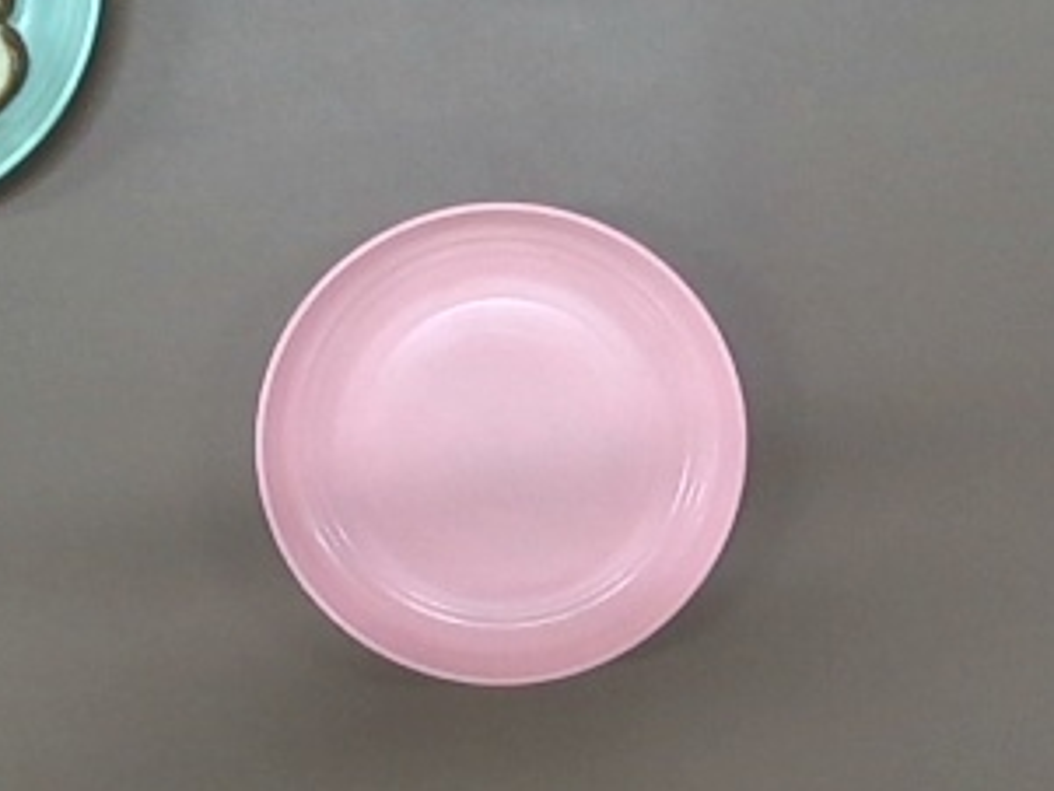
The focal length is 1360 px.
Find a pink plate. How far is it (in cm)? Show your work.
Pixel: (502, 442)
Opposite edges: (257, 446), (747, 446)
Apparent size = 747 − 257 = 490 px
Real size ≈ 19.8 cm
Depth = focal length × real size / apparent size = 1360 × 19.8 / 490 = 55.0 cm
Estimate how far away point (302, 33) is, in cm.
54.7
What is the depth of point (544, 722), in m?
0.59
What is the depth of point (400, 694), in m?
0.59
